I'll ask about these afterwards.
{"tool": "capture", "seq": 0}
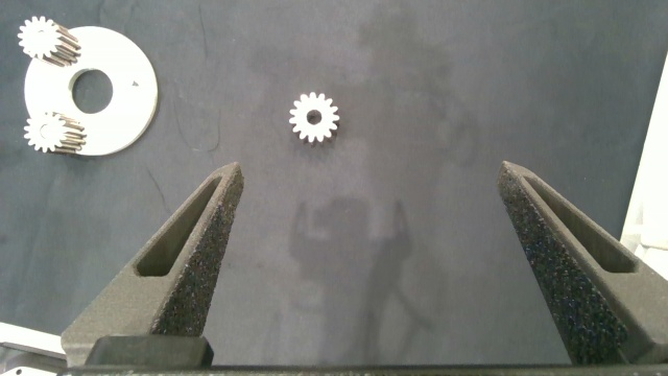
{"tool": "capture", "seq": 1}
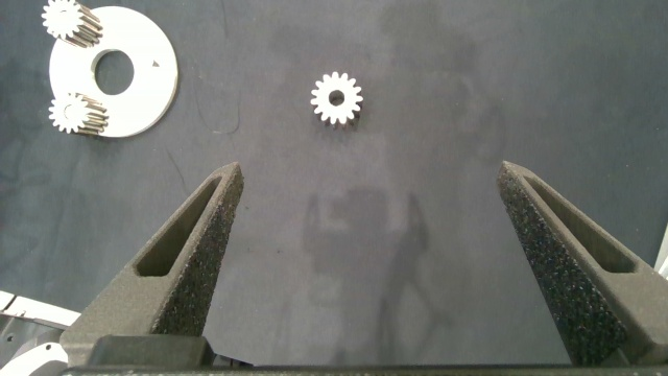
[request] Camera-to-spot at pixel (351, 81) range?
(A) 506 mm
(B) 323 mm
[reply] B
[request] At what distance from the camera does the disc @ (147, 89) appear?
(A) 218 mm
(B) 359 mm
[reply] B
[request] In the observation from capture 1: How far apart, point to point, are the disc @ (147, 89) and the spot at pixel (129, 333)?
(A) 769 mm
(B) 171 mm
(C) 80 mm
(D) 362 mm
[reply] D
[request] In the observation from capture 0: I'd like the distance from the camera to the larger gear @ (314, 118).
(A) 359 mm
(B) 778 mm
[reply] A
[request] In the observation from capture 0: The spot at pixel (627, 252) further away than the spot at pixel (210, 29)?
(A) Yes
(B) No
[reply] B
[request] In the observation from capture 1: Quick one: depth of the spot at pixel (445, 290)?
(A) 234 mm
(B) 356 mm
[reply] B
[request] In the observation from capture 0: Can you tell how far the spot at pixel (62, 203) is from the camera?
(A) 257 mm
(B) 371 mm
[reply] B
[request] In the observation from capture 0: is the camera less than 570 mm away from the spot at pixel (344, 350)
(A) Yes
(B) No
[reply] A
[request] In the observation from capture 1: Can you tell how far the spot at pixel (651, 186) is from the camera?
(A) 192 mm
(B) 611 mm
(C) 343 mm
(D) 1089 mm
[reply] C
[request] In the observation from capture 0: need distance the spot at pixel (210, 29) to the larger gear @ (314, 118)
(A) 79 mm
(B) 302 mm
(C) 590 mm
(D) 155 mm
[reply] D
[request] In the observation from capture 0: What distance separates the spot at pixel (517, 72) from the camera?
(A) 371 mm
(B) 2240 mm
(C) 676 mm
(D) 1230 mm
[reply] A
